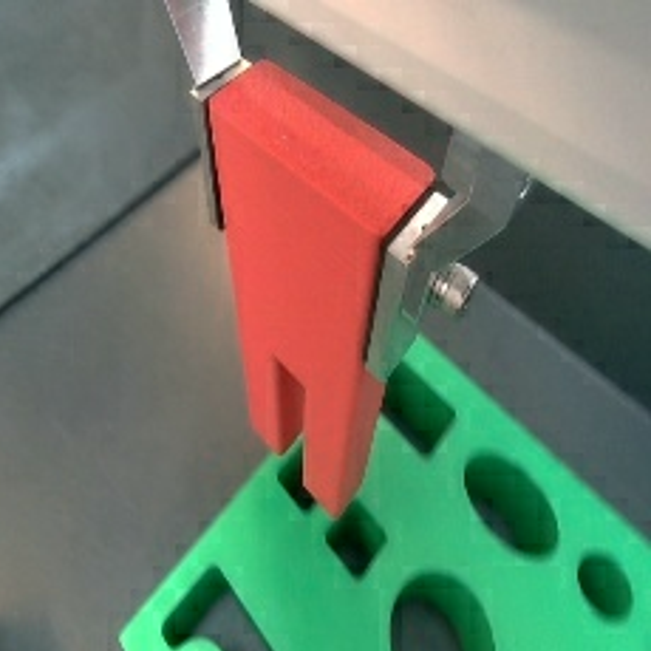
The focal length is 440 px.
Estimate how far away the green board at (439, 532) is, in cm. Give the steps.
True span ≈ 23.3 cm
Opposite edges: (208, 532), (632, 532)
Apparent span = 632 - 208 = 424 px
Depth = focal length * true span / apparent span = 440 * 23.3 / 424 = 24.2 cm
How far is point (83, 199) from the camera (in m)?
0.418
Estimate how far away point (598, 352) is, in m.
0.330
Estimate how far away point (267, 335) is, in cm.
16.6
